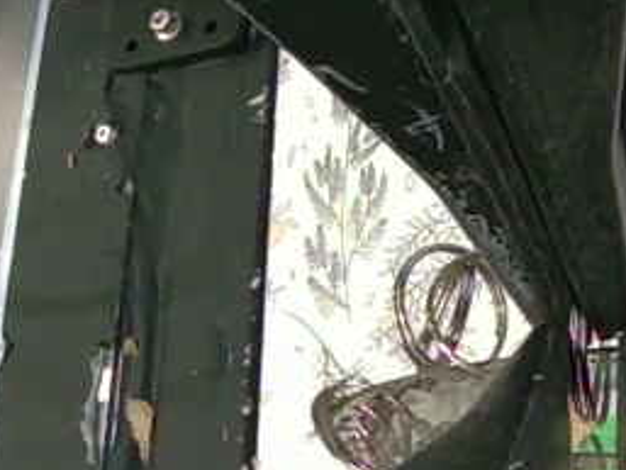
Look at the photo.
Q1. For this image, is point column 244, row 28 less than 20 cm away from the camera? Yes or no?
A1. no

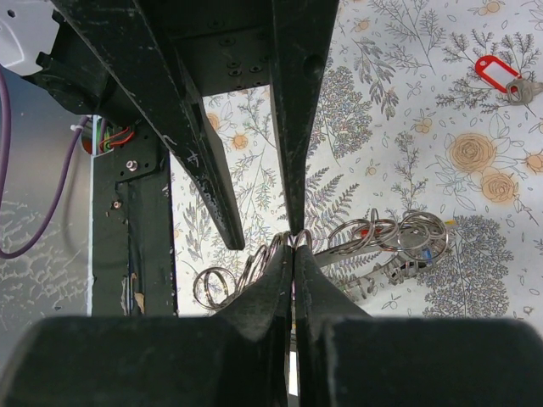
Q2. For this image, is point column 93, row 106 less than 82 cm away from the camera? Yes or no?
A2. yes

